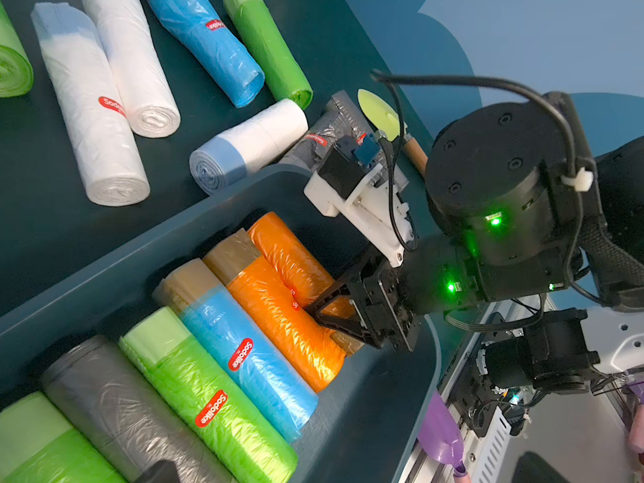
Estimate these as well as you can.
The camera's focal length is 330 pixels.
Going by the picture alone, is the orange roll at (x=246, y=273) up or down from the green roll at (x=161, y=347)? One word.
Up
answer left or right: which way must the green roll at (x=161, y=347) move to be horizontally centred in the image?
Right
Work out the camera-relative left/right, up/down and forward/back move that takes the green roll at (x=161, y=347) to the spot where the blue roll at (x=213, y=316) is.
25 mm right, then 15 mm up, then 25 mm forward
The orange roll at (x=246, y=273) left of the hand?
Yes
